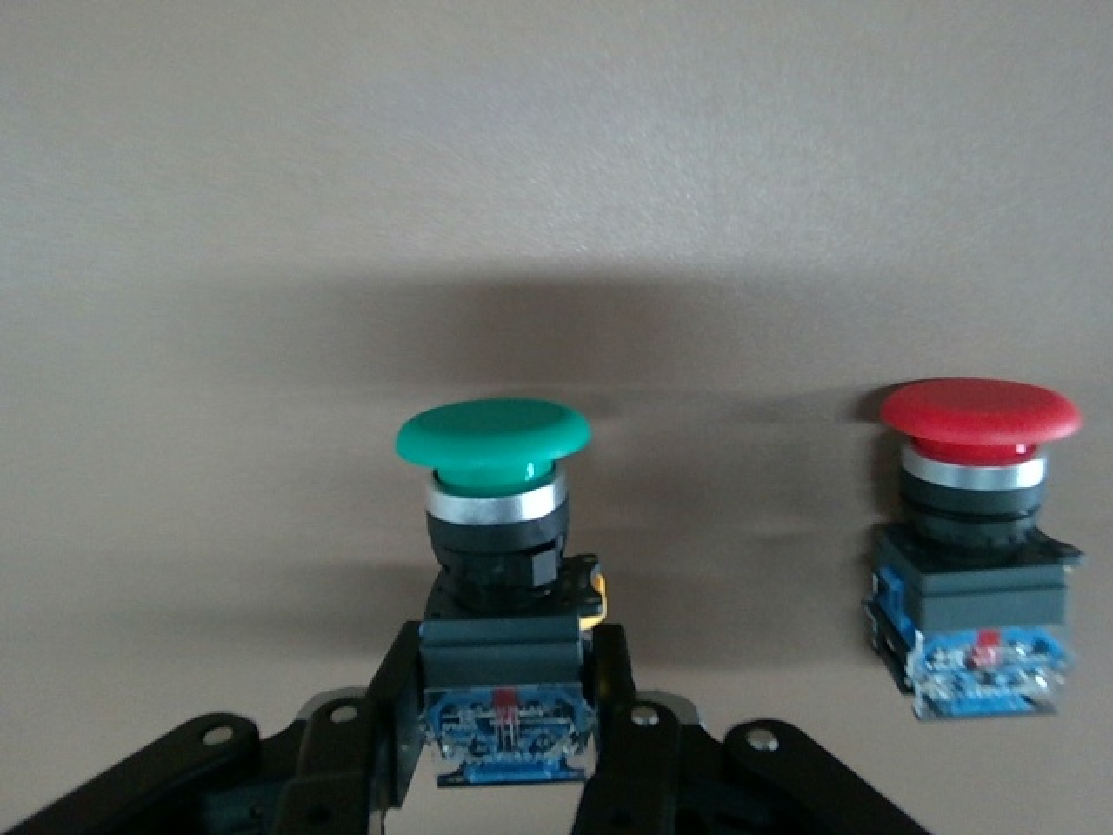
If I drag the green-capped button located at <489, 447> straight toward the red-capped button located at <967, 421>, which way does it move in the image, left or right?
right
To separate the green-capped button located at <489, 447> from the red-capped button located at <967, 421> by inserting the gripper between them, on which side of the red-capped button located at <967, 421> does it enter in the image, right or left?
left
